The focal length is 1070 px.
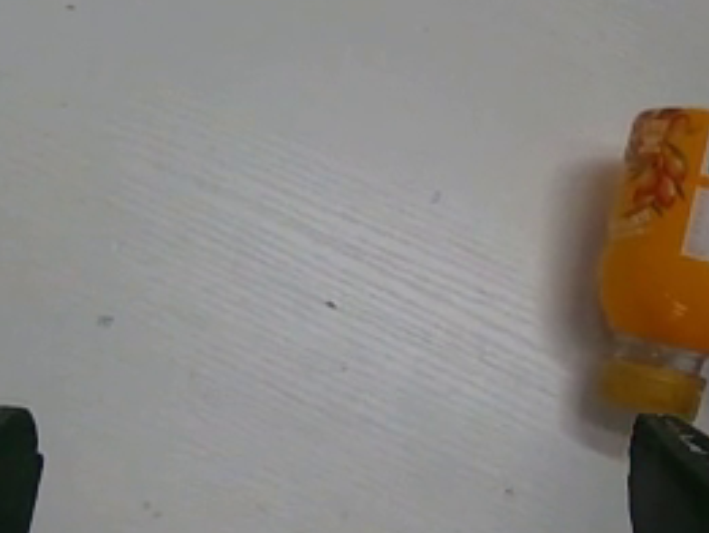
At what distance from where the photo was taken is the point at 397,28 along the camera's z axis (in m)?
0.47

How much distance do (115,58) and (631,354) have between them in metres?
0.24

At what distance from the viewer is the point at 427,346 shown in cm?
42.7

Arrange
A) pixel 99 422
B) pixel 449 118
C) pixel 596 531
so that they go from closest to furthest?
1. pixel 99 422
2. pixel 596 531
3. pixel 449 118

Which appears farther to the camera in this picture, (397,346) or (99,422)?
(397,346)

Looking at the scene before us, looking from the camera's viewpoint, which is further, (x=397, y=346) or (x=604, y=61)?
(x=604, y=61)

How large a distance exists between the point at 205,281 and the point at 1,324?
0.253 ft

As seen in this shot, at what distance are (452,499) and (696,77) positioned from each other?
227 mm

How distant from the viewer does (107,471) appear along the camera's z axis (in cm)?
38.8

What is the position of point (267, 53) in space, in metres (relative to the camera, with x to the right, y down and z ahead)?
(-0.036, -0.088, 0.448)

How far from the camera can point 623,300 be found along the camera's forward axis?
41.2 cm

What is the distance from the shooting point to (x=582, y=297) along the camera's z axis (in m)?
0.45

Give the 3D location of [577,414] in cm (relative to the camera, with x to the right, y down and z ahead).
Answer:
(9.1, 6.0, 43.2)

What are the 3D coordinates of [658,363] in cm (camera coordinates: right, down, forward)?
(11.8, 3.8, 41.2)

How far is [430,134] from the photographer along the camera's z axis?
45.3 cm

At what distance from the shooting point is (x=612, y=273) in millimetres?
416

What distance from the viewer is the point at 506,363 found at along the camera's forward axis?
43.2 cm

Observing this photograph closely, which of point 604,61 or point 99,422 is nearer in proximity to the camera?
point 99,422

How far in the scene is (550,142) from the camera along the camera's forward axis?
46.5 centimetres

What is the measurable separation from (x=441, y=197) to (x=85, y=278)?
0.15 meters

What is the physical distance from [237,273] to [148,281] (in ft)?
0.11

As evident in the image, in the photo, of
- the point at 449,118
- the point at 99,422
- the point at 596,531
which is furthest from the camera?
the point at 449,118

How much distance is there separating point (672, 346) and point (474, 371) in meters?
0.08
